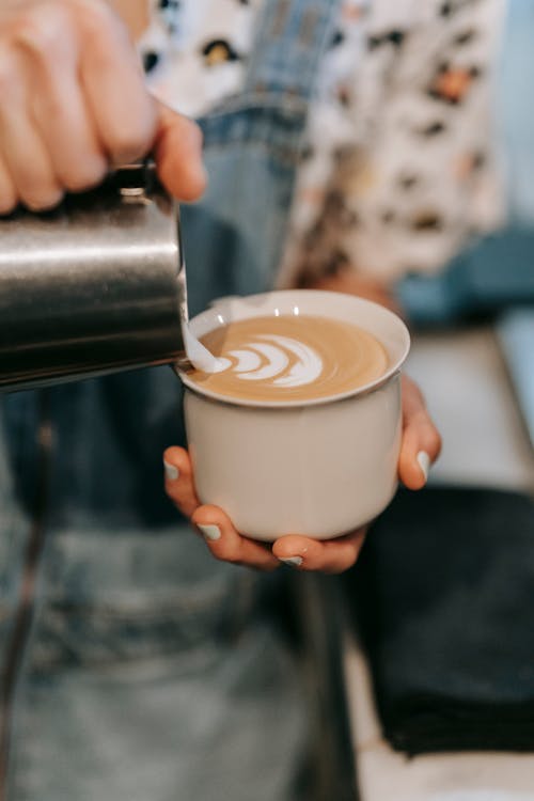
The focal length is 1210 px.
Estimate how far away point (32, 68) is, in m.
0.46
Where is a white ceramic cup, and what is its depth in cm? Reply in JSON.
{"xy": [300, 437], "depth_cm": 46.6}
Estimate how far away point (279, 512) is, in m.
0.49
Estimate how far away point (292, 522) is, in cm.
49.3
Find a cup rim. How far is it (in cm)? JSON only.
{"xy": [299, 401], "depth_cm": 46.1}
